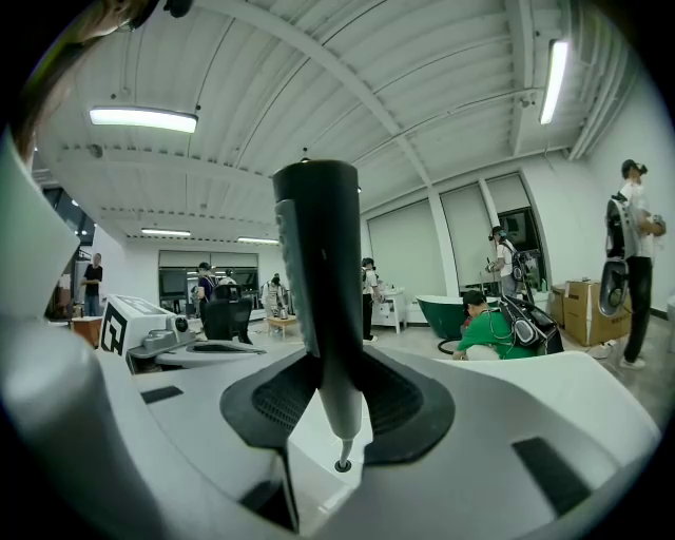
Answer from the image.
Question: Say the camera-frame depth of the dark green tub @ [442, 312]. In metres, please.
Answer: ~2.10 m

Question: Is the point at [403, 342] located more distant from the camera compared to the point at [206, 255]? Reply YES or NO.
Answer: NO

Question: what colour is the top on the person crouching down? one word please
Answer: green

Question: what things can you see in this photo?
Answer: there are several people, some wearing backpack-like gear, plus a bathtub, cardboard boxes, an office chair, ceiling lights and the gripper in front.

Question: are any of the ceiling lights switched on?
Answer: yes, several of the long ceiling lights are lit.

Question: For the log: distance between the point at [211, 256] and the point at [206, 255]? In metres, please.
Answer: ~0.29 m

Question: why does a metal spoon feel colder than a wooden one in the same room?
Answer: metal conducts heat away from your hand faster than wood does, so it feels colder even at the same temperature.

